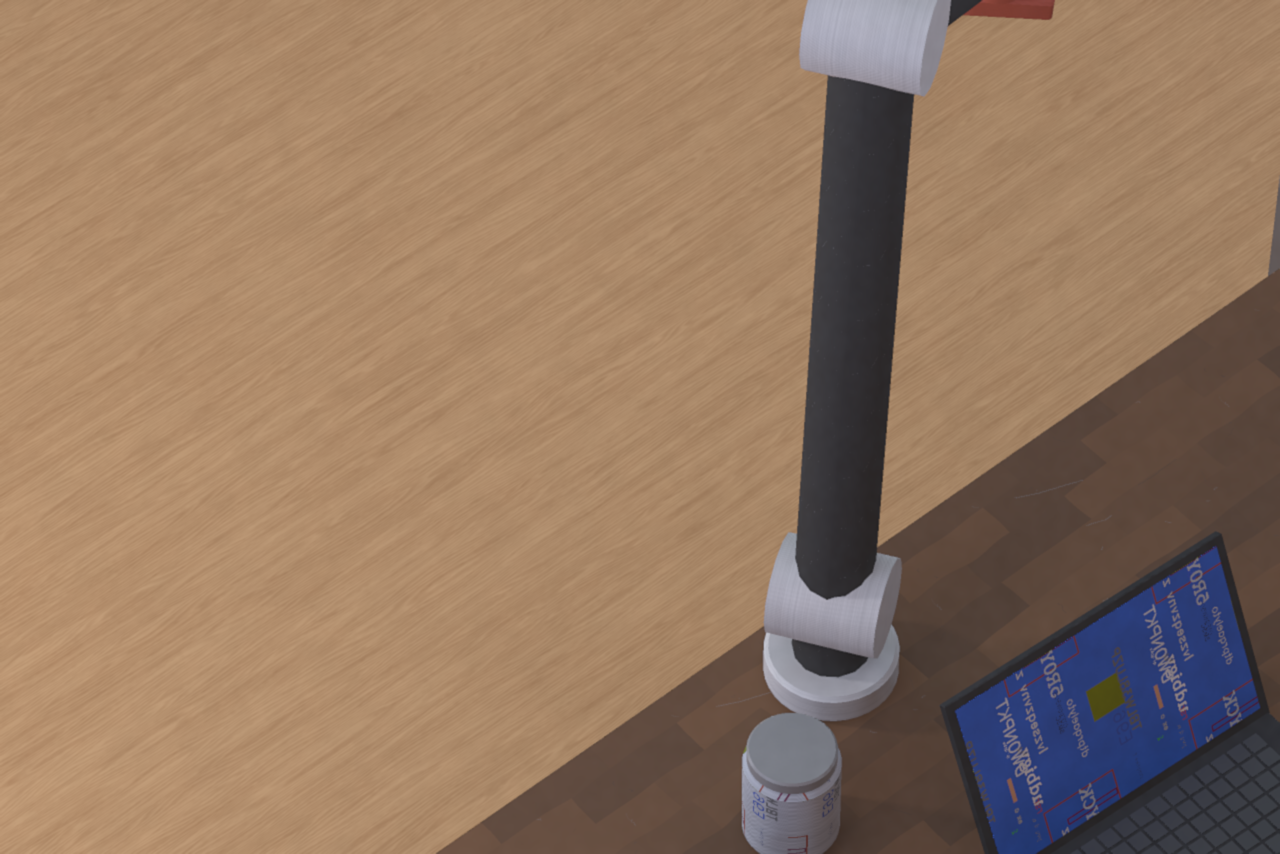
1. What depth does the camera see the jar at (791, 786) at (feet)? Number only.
15.5
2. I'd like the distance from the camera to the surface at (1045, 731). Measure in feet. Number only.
15.6
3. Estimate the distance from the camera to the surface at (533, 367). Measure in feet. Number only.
20.2
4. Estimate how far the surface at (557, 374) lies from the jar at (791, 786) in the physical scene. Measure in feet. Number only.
4.8
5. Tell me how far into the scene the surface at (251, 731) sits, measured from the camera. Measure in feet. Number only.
19.1
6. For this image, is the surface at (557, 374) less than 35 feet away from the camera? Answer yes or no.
yes
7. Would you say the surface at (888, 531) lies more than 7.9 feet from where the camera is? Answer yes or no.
yes
